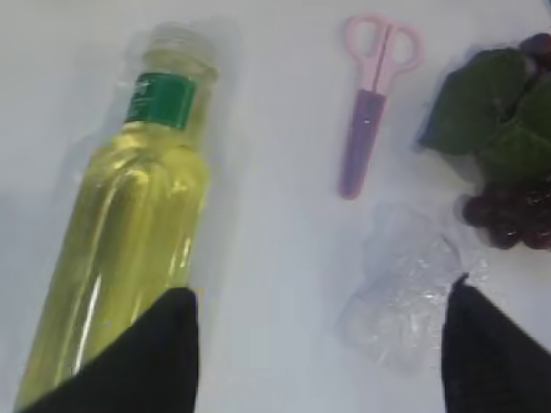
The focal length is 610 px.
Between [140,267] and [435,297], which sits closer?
[140,267]

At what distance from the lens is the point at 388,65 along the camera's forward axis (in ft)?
1.26

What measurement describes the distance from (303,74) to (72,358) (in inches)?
8.12

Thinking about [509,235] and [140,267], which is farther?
[509,235]

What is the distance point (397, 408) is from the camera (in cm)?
34.3

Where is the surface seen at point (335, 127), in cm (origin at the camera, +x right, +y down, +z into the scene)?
(3.7, -4.8, 37.1)

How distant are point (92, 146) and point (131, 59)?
2.26 inches

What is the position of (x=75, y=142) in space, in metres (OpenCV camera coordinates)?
(-0.111, -0.036, 0.348)

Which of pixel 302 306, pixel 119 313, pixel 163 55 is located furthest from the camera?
pixel 302 306

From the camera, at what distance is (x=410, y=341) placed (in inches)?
13.81

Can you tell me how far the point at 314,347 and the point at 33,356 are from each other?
14.2cm

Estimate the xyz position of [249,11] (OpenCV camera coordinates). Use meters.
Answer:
(-0.016, -0.122, 0.379)

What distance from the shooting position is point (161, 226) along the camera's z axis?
0.29 m

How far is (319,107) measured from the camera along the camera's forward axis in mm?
372

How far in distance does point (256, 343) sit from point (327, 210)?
8.5 centimetres

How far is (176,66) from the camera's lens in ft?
1.03

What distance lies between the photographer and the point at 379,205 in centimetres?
36.4

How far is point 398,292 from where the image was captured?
35.5 centimetres

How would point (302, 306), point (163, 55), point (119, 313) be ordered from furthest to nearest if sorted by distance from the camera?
point (302, 306) > point (163, 55) > point (119, 313)

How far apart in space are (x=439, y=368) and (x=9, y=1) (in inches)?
12.75

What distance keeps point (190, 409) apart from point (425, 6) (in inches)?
13.73

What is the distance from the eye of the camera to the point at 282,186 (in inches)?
14.13

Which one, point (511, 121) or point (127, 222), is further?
point (511, 121)
